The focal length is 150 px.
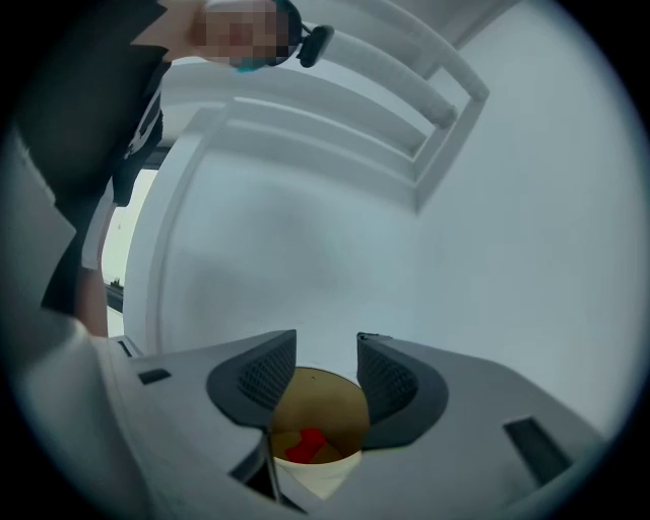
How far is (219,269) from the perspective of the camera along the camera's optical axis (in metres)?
0.41

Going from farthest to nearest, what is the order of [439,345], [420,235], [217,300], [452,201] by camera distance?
1. [420,235]
2. [452,201]
3. [439,345]
4. [217,300]

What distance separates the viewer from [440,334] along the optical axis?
0.45m

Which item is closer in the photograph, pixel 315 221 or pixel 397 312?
pixel 315 221

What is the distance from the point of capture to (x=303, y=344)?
0.46 meters

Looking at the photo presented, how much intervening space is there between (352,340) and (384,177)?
715 mm

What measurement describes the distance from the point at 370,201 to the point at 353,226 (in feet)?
0.48

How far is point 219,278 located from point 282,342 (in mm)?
431

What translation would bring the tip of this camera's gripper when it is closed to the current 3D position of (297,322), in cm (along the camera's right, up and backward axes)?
(-8.4, -15.5, -35.3)

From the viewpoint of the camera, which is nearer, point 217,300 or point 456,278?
point 217,300

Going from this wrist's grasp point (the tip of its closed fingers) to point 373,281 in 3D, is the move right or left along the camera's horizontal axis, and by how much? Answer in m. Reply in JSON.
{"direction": "right", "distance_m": 0.186}

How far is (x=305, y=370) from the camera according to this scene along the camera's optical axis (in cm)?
22.9

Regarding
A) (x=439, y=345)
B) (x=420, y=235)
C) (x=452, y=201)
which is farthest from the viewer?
(x=420, y=235)

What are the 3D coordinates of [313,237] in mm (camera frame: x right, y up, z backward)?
(-42, 66, -510)

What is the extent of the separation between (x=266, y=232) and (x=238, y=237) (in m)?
0.09

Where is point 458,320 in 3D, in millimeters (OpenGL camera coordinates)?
(446, -214, -398)

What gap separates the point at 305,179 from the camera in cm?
52.8

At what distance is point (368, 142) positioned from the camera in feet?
2.15

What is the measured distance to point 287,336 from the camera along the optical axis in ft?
0.32

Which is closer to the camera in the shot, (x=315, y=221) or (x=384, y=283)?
(x=315, y=221)

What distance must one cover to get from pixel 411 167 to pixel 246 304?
1.03 metres

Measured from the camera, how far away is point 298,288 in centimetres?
47.4

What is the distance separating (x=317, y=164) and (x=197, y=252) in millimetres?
528

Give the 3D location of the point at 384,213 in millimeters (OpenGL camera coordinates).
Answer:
(250, 183, -618)

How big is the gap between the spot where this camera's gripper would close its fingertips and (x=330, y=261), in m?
0.41

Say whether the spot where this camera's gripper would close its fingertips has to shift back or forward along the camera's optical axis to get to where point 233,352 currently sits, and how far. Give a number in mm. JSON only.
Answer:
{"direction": "back", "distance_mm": 49}

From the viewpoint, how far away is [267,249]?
1.508 ft
